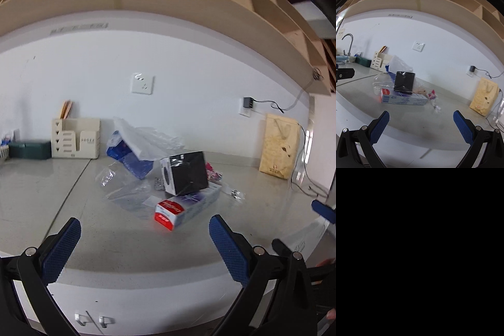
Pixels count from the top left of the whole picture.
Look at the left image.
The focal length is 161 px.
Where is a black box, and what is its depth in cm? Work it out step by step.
Location: (185, 176)
Opposite edges: (180, 154), (188, 193)
Size in pixels = sqrt((188 - 180)**2 + (193 - 154)**2) = 40 px
Actual size ~ 8.3 cm
Distance = focal length * actual size / size in pixels = 161 * 8.3 / 40 = 33.4 cm
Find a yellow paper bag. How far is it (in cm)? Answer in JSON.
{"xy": [279, 147], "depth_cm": 64.7}
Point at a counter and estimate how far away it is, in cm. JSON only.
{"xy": [16, 207], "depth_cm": 27.2}
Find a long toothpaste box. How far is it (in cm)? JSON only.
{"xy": [183, 209], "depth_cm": 28.5}
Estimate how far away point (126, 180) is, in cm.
48.1
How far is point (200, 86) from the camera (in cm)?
67.6
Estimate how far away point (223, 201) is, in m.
0.402
